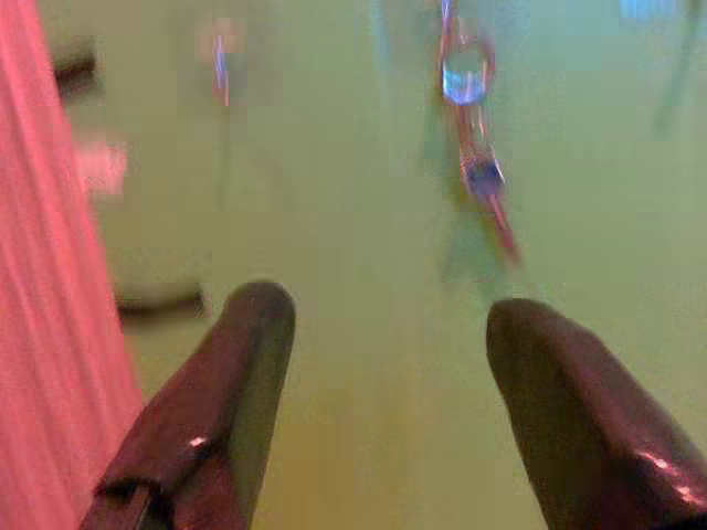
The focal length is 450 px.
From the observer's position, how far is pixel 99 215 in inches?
9.18

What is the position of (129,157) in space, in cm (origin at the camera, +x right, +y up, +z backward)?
(-11.1, 5.2, -21.9)

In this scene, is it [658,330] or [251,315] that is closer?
[251,315]

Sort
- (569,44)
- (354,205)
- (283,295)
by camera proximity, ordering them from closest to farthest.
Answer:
(283,295), (569,44), (354,205)

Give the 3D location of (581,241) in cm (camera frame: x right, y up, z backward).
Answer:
(9.3, 0.9, -18.6)

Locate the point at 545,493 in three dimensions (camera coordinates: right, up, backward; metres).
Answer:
(0.032, -0.039, -0.077)

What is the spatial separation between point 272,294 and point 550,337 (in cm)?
5.2

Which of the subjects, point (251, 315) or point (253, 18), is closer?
point (251, 315)

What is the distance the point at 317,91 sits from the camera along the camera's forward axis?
19.5 cm

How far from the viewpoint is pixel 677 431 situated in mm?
59

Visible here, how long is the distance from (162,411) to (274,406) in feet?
0.087

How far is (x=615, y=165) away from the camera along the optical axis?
17.7cm

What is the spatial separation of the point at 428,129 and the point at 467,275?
66 millimetres

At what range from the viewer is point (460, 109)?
7.26 inches

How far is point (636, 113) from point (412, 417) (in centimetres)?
16.3

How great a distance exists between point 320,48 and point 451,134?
6.6 centimetres

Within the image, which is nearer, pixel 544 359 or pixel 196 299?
pixel 544 359

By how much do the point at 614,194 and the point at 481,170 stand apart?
53 millimetres

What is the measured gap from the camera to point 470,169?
19.0 centimetres

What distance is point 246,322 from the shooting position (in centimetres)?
7.7

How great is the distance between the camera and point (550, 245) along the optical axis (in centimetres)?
19.0

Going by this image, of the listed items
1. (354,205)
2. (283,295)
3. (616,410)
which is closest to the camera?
(616,410)

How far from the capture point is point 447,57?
0.593 feet
